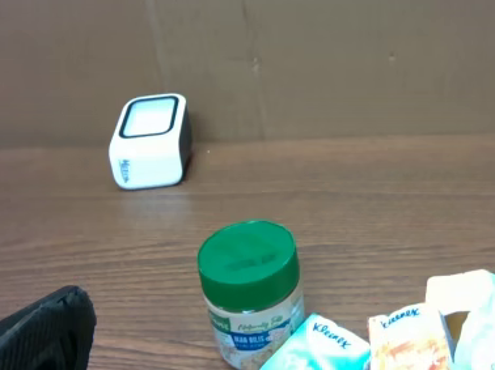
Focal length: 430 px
left or right for the teal packet
Return JSON.
Answer: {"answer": "right"}
Along the tool's pointing axis, how far past the tip is the teal packet in metres? A rough figure will do. Return JSON.
Answer: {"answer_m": 0.11}
you're the gripper. is the green lid less than 0.075 metres from your fingertips? Return JSON.
Answer: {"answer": false}
How far up or down in the gripper frame must the TCP shift to be aligned with the teal packet in metres? A rough figure will do. Return JSON. Count up as positive.
Answer: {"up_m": -0.15}
